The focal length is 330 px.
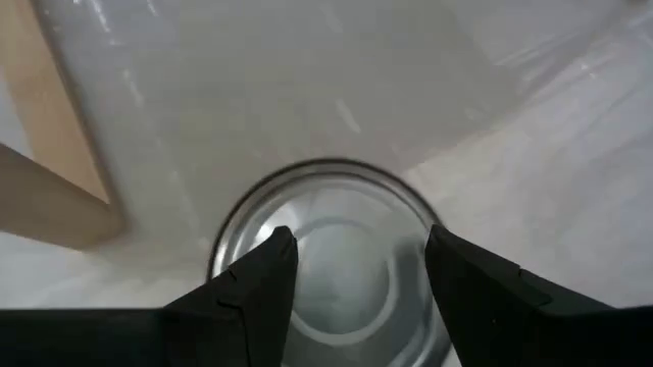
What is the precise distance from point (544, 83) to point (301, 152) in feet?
0.49

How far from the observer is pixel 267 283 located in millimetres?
72

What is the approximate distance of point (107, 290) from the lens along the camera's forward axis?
12.6cm

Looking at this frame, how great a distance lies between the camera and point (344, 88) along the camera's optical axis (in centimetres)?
17.2

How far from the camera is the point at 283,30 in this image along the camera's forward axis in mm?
179

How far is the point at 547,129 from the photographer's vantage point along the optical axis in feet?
0.59

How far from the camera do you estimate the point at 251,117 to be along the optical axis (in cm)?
15.9

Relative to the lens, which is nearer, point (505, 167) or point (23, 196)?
point (23, 196)

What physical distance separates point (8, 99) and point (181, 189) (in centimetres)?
8.9

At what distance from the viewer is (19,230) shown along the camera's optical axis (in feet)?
0.33

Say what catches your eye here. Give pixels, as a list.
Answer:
- silver-topped can (329, 250)

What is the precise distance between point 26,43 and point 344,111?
0.15 m

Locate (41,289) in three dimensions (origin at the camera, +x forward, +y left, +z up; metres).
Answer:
(0.124, 0.109, -0.039)

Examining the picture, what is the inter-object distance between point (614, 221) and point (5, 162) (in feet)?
0.80

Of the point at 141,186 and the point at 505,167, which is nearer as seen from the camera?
the point at 141,186

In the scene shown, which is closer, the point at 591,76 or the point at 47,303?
the point at 47,303

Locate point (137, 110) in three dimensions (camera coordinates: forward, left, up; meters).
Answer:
(0.152, 0.089, 0.035)

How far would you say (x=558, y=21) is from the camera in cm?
21.0
